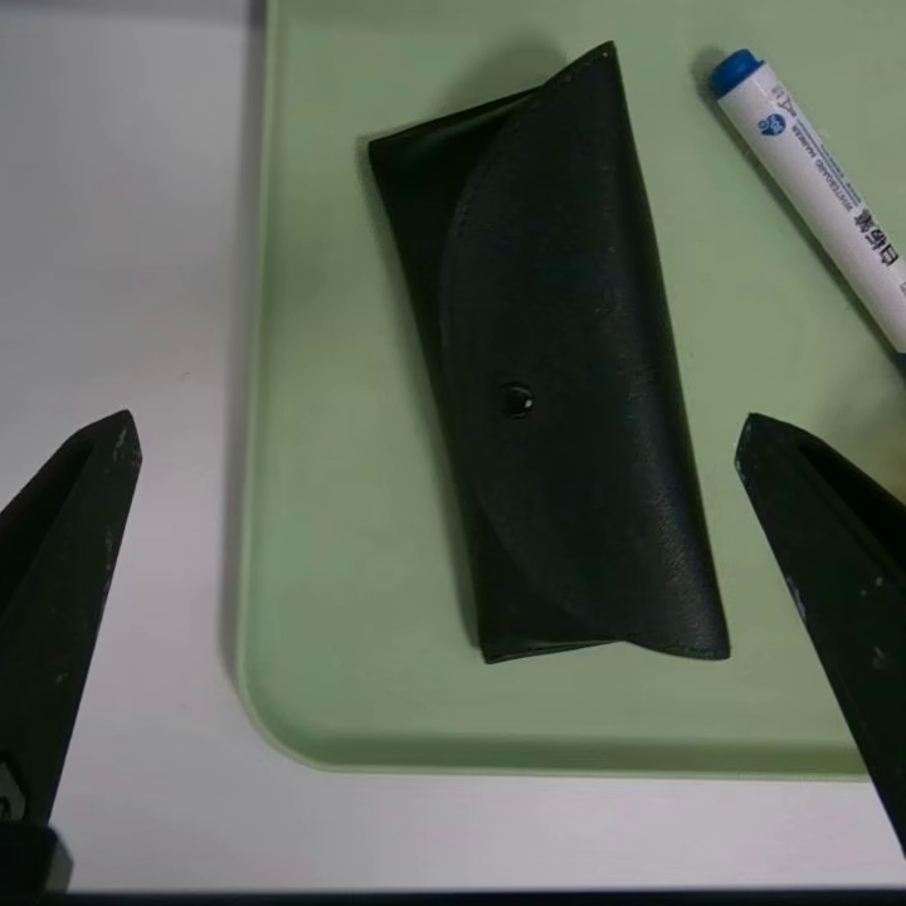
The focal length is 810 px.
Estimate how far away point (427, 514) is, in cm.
25.8
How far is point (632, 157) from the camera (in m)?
0.219
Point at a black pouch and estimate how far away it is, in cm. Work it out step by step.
Position in the image: (510, 180)
Endpoints: (491, 103), (604, 642)
Apparent size = √((604 - 491)² + (642 - 103)²) = 551 px
True size ≈ 15.8 cm
Distance = focal length × true size / apparent size = 810 × 15.8 / 551 = 23.2 cm
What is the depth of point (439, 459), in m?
0.256
